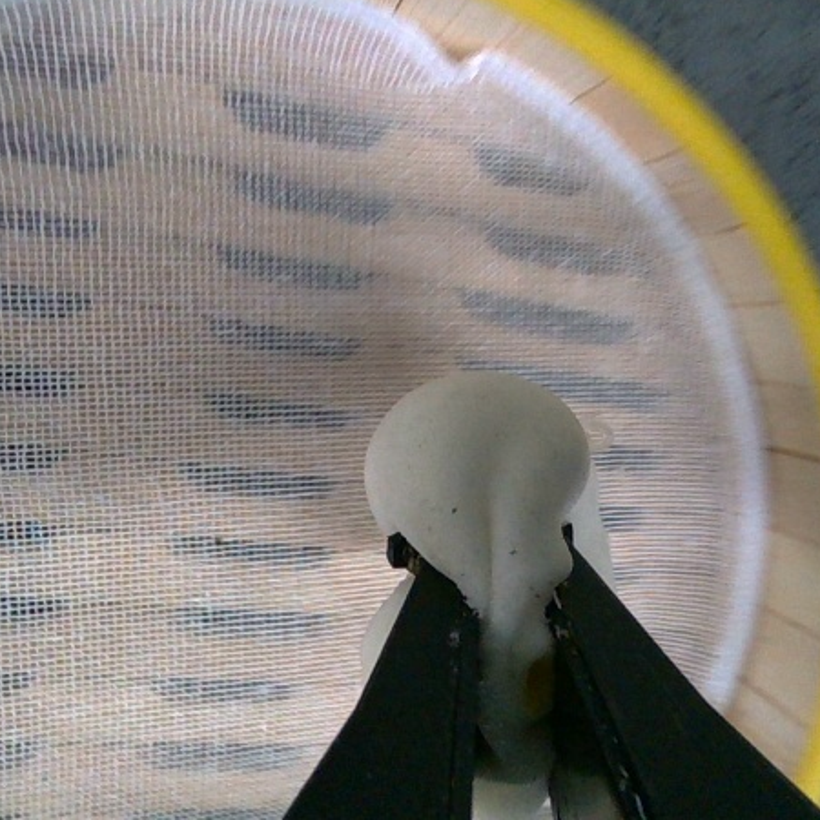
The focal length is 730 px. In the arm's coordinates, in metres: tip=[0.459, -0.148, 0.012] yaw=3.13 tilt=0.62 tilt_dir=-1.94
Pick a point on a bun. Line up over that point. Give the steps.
Bun: at (476, 465)
Where the gripper would land: (494, 525)
Offset right in the picture ≈ -0.009 m
Offset up in the picture ≈ 0.009 m
Picture right, in the arm's axes = (cos(yaw), sin(yaw)) = (cos(3.13), sin(3.13)) = (-1.000, 0.012)
Picture up, in the arm's axes = (-sin(yaw), cos(yaw)) = (-0.012, -1.000)
Move = offset right × picture right + offset up × picture up = -0.009 × (-1.000, 0.012) + 0.009 × (-0.012, -1.000) = (0.009, -0.009) m
Goal = tip + move = (0.459, -0.148) + (0.009, -0.009) = (0.468, -0.157) m
Length of the move = √(0.009² + (-0.009)²) = 0.013 m
Lined up already (within 0.02 m)? 0.013 < 0.02, so yes
